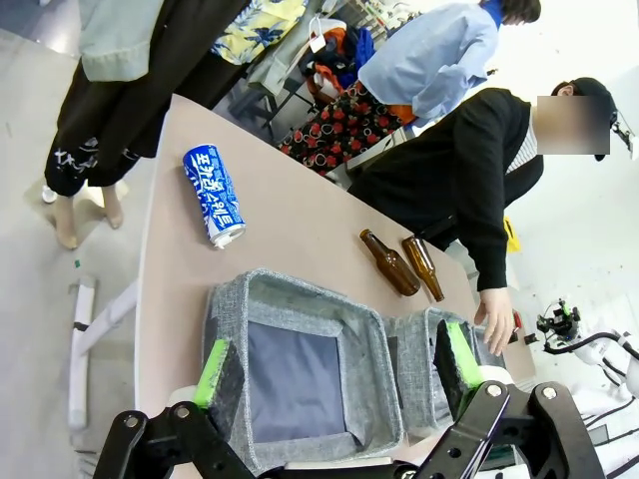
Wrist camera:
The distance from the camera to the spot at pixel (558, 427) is 7 cm.
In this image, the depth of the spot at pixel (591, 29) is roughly 177 cm.
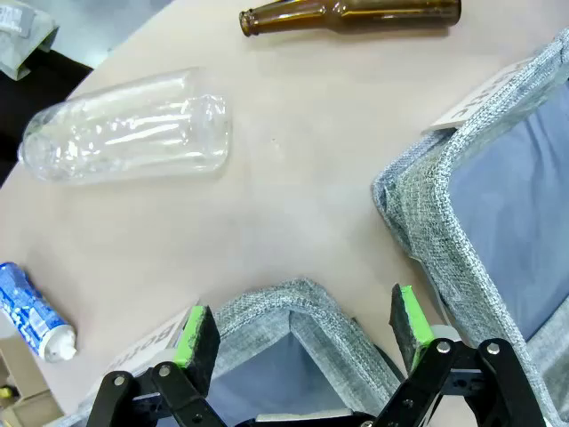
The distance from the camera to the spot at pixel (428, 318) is 23 cm.
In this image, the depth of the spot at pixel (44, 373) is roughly 29 cm.
